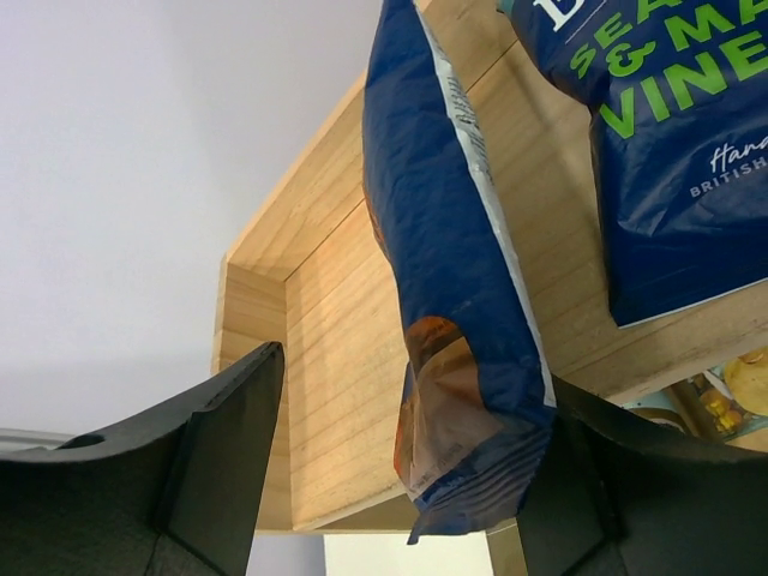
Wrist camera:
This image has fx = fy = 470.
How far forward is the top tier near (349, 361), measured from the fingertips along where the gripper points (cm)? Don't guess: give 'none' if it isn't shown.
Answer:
7.0 cm
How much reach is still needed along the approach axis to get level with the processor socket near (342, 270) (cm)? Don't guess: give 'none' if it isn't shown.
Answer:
none
